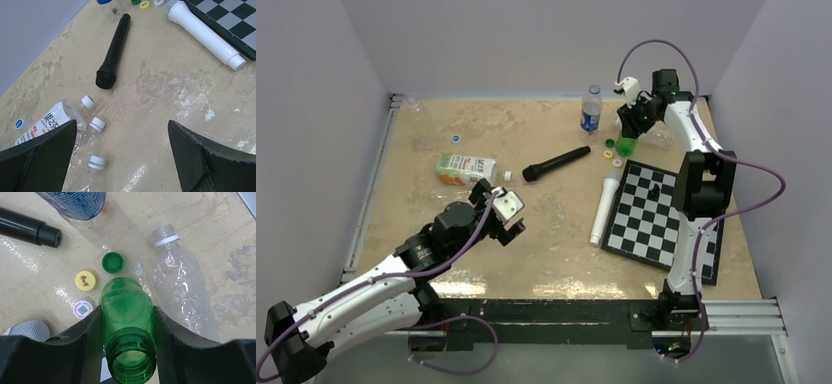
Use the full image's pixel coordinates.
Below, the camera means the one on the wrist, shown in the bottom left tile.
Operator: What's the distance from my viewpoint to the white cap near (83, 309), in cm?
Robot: 23.0 centimetres
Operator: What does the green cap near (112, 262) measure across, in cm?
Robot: 3.1 centimetres
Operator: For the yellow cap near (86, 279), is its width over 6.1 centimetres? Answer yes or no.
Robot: no
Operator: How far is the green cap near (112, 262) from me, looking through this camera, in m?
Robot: 0.223 metres
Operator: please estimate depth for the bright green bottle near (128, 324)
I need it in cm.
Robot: 10.7 centimetres
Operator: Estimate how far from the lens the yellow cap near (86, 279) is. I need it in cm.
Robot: 22.0 centimetres
